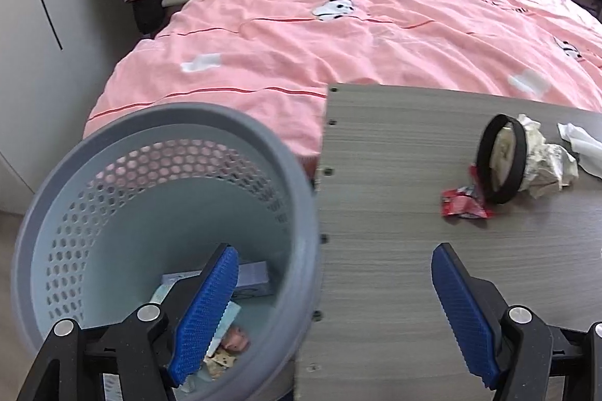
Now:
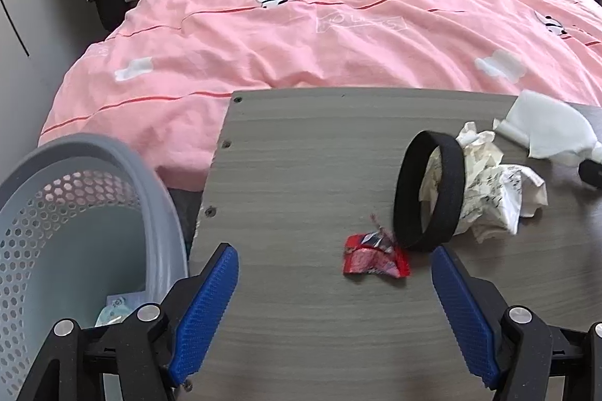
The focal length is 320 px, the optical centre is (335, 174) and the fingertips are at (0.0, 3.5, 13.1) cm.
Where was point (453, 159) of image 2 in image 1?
[520, 133]
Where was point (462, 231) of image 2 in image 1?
[524, 188]
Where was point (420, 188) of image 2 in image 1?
[490, 158]
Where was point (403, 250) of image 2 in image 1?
[485, 200]
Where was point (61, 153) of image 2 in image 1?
[149, 122]
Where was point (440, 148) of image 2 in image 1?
[511, 125]
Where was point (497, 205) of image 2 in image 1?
[549, 165]
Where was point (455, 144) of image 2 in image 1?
[519, 124]
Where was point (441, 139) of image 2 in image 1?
[511, 120]
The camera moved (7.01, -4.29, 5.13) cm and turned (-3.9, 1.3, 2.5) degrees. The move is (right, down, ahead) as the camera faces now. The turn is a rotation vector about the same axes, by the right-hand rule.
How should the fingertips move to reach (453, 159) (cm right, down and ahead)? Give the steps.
In image 1: (520, 133)
Lens distortion: too large to triangulate
Depth: about 15.5 cm
Right of the camera: about 6.0 cm
Down from the camera: about -0.8 cm
From the fingertips = (right, down, depth) - fingertips = (6.0, -0.8, 15.5) - (0.0, 3.5, 13.1) = (6.0, -4.3, 2.4) cm
If I closed now, would that point be between the fingertips? no
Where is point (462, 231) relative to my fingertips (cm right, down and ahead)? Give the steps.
In image 1: (524, 188)
Lens distortion: significant, but it mostly cancels in the depth
Corrected for the turn = (524, 188) rotated by (3.9, -1.3, -2.5) degrees = (514, 158)
Disparity in y = 158 - 231 = -73 px
Pixels from centre = 158 - 174 = -16 px
Depth = (focal length * move down - pixels from centre * move ahead) / disparity = (320 * (-4.29) - (-16) * 5.13) / (-73) = (-1372.8 - (-82.08)) / (-73) = -1290.72 / (-73) = 17.7 cm
Right of the camera: about 7.6 cm
Down from the camera: about 3.3 cm
From the fingertips = (right, down, depth) - fingertips = (7.6, 3.3, 17.7) - (0.0, 3.5, 13.1) = (7.6, -0.2, 4.6) cm
If I closed now, would that point be between the fingertips? no
